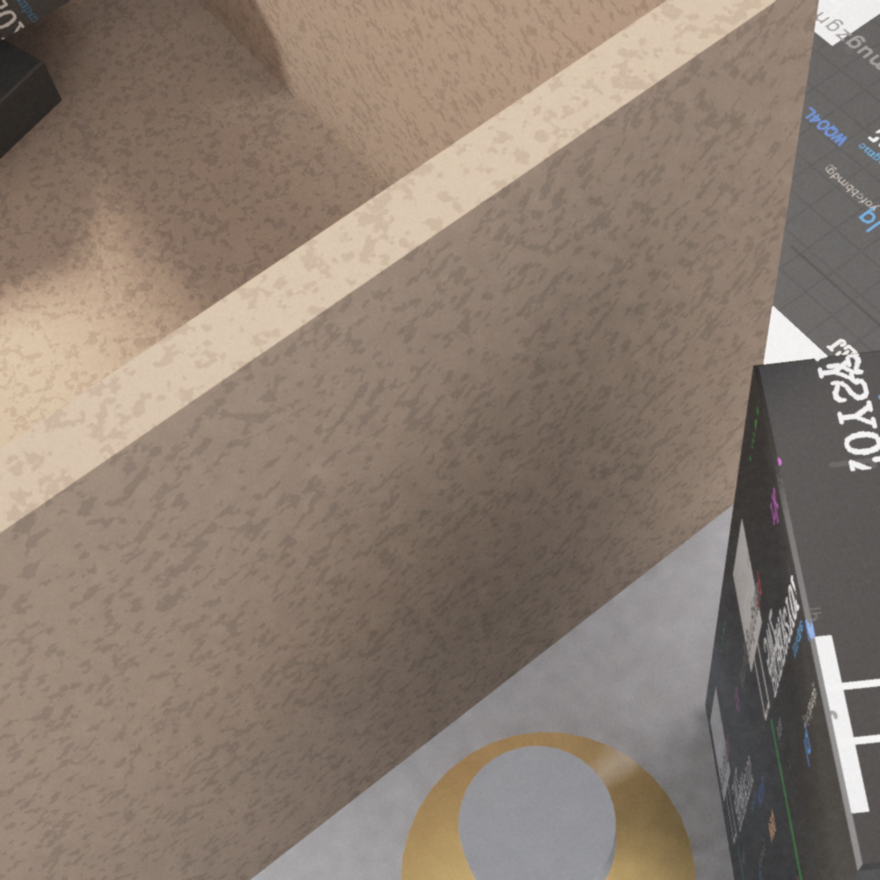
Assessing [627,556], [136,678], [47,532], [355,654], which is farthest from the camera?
[627,556]

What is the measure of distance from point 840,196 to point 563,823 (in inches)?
43.77

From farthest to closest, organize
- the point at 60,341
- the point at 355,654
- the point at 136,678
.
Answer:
the point at 60,341
the point at 355,654
the point at 136,678

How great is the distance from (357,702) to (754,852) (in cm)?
10.5

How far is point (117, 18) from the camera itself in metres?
0.60

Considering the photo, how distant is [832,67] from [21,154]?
39.03 inches

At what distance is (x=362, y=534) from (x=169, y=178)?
0.891ft

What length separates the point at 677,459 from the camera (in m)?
0.41

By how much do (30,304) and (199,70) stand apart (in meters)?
0.12

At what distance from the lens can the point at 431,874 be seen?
1.045 feet

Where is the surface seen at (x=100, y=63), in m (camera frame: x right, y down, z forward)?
(-0.131, -0.145, 0.587)

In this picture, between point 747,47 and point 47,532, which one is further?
point 747,47

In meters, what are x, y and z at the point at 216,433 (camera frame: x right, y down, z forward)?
(-0.039, -0.001, 0.262)

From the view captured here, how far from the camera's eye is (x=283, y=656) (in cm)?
34.2

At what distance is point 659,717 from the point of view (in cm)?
44.3

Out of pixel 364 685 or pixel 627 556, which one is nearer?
pixel 364 685

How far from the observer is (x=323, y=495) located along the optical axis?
30.2 cm

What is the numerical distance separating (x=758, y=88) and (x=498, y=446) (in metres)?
0.09

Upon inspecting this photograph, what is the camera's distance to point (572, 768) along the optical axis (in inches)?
11.59

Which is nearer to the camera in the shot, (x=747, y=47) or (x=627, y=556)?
(x=747, y=47)

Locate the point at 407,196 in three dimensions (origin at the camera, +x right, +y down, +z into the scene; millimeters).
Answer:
(-6, -43, 267)

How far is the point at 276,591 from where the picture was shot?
318 millimetres

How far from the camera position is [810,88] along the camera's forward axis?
4.512 feet
